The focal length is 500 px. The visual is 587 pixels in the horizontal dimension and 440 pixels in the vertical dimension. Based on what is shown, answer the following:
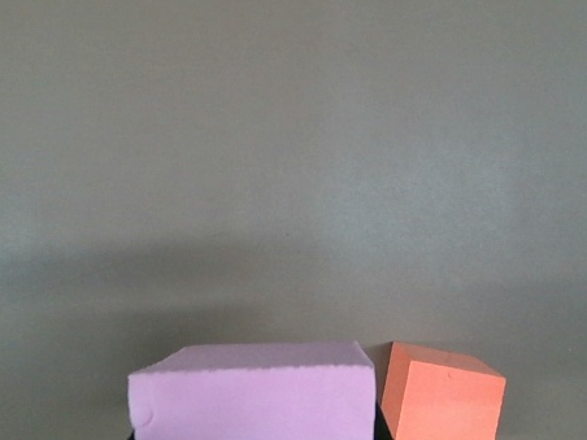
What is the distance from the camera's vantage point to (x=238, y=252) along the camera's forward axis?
370 mm

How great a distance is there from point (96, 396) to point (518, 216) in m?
0.34

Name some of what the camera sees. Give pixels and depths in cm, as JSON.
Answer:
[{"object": "pink block", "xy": [251, 417], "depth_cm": 12.1}, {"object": "orange block", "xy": [443, 408], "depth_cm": 30.8}]

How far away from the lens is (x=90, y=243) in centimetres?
37.1

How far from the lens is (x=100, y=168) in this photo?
37.3cm

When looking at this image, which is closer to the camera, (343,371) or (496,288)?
(343,371)

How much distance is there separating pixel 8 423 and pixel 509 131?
430 mm

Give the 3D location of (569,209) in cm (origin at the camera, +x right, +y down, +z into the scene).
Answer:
(20.6, -0.8, 37.1)

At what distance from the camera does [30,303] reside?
14.56 inches

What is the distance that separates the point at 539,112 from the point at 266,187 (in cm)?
21.2

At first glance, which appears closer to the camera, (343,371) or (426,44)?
(343,371)

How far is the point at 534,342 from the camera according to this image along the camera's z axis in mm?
368

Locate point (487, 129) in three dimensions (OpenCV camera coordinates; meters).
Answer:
(0.145, -0.068, 0.373)

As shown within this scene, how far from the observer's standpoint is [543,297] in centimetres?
36.9

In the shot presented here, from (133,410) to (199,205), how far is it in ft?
0.84

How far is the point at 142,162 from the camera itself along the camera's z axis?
37.3 centimetres

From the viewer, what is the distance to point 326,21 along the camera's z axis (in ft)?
1.23
